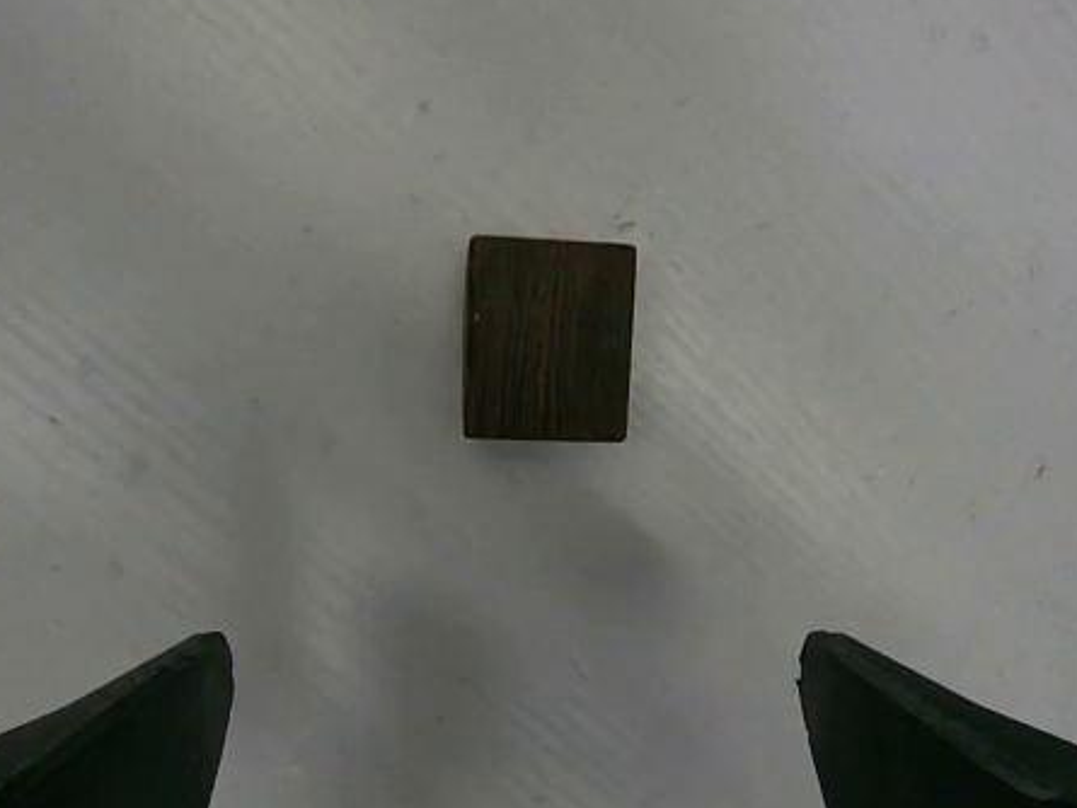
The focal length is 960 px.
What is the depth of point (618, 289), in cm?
16.7
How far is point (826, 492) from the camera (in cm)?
19.2
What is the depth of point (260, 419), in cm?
18.0
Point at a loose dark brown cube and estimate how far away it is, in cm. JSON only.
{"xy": [550, 339], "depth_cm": 16.7}
